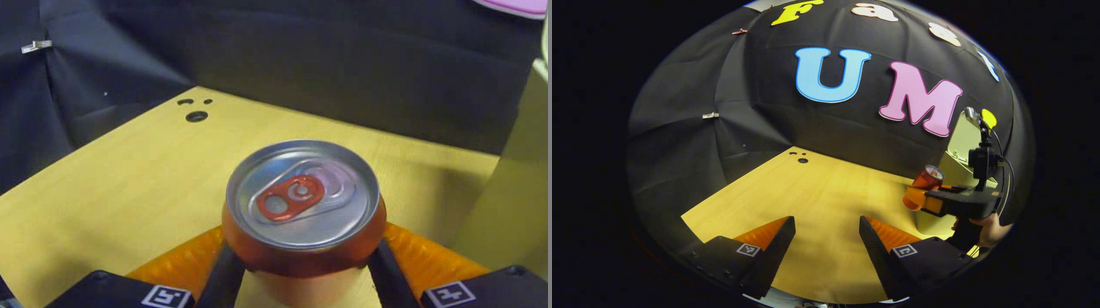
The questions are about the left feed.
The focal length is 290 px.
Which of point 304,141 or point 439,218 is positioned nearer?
point 304,141

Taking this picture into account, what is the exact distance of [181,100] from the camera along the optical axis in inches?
27.63

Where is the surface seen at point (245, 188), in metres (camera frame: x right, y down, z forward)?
(-0.011, 0.015, 0.105)

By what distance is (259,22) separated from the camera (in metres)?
0.45

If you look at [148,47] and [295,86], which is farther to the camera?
[148,47]

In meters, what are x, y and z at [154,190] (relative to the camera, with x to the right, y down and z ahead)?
(-0.201, 0.077, 0.440)

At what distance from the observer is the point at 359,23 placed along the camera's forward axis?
0.36 metres

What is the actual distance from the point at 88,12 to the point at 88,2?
0.04 m

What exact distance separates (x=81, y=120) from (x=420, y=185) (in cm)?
96.1

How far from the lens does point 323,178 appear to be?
103 millimetres

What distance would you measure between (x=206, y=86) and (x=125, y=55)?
0.839ft

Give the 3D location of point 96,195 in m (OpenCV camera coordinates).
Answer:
(-0.311, 0.097, 0.417)

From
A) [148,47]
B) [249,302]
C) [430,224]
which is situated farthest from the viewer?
[148,47]

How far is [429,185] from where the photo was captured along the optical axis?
0.42 meters

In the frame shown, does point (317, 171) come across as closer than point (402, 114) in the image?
Yes

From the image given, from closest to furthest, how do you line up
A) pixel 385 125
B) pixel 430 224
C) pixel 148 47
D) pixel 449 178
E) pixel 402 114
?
pixel 430 224 < pixel 449 178 < pixel 402 114 < pixel 385 125 < pixel 148 47

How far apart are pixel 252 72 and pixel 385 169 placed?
1.168 ft

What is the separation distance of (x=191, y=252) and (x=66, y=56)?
83.2 cm

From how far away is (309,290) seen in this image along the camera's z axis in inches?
4.27

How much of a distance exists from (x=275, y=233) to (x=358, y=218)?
28 millimetres

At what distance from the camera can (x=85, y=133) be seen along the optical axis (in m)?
0.80

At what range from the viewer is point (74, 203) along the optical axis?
0.39 meters

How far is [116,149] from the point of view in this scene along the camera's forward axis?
530 mm
